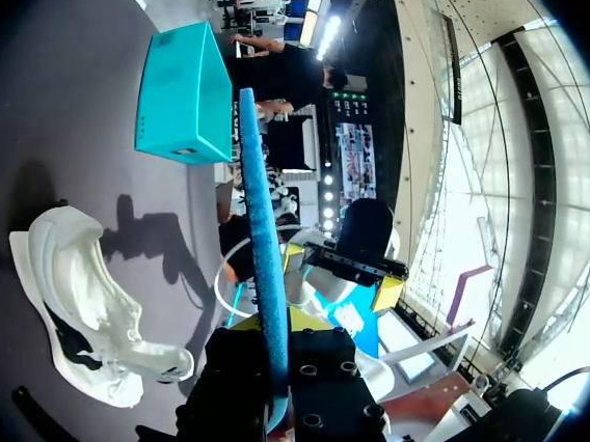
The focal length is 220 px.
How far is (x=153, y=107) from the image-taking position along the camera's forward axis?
0.322 metres

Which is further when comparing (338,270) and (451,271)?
(451,271)

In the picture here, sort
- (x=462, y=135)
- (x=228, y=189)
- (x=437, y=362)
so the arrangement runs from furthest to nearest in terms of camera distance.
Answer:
1. (x=462, y=135)
2. (x=437, y=362)
3. (x=228, y=189)

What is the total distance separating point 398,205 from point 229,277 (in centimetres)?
525.9

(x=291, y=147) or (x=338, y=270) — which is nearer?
(x=338, y=270)

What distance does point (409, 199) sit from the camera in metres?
5.369

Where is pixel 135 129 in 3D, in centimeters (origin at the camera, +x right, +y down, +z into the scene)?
(-31.3, -18.5, 32.3)

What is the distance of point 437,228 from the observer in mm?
4895

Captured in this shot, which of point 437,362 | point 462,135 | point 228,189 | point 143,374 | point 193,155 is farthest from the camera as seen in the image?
point 462,135

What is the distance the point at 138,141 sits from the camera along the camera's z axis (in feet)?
1.079

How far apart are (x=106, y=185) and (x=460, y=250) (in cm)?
571.4

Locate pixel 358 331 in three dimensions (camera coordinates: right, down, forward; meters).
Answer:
(0.532, 0.898, 1.583)

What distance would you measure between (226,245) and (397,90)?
19.301 ft

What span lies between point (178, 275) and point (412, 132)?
6004 mm

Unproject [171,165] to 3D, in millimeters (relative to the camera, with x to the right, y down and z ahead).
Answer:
(-331, -152, 514)

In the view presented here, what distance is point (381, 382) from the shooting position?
0.417 metres

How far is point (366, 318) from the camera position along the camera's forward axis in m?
1.619

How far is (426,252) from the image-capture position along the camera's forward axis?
203.34 inches

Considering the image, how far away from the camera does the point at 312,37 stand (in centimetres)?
480.5

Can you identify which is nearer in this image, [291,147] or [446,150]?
[446,150]

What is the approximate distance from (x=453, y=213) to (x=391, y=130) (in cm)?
283.1

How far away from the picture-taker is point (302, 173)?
6.760 metres

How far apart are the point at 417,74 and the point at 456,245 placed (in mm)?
4424
